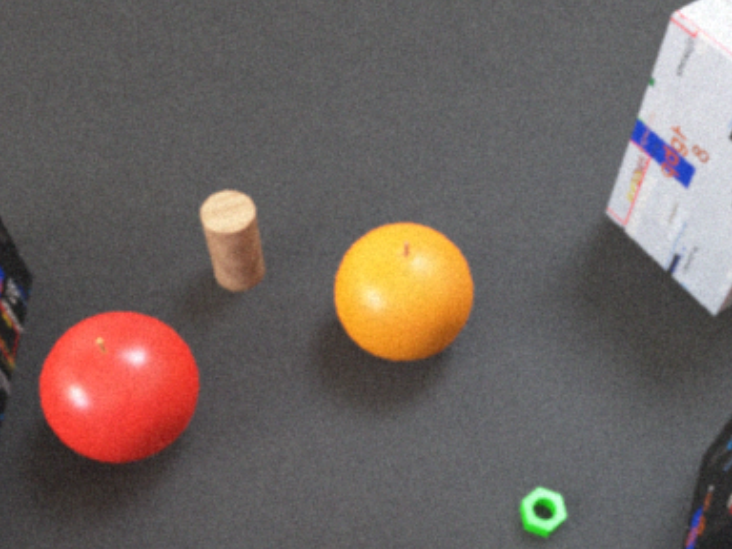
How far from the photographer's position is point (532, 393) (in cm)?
49.7

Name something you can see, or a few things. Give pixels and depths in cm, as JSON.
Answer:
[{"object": "nut", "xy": [551, 504], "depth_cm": 45.4}]

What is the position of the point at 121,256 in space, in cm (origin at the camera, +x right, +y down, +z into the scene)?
(-14.3, -1.0, 55.2)

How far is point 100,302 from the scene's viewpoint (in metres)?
0.534

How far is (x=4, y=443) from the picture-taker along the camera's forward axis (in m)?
0.484

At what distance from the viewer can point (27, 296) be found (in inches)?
20.98

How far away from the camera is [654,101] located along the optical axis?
48.4 centimetres

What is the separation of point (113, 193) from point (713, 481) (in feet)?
1.260

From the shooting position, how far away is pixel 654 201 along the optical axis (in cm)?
52.3

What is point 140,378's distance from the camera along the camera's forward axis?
1.421 ft

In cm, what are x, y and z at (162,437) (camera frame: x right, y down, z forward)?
(-9.7, 7.8, 44.7)

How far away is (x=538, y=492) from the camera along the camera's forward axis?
454mm
